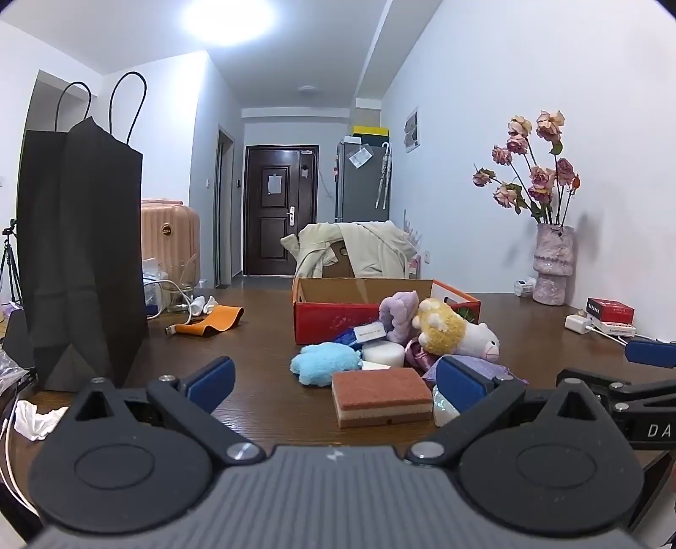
What's the z-distance of the point at <432, 487> from the camera, in metres? -> 0.05m
What's the z-distance of the point at <155, 99> from the camera, in metres? -> 2.43m
What's the z-distance of the point at <84, 229> from the camera, in metres? -> 0.26m
What's the z-distance of the point at <175, 96> from the camera, in metres? -> 2.46m
What's the z-distance of the point at <221, 257> from the camera, in metres? -> 4.14m
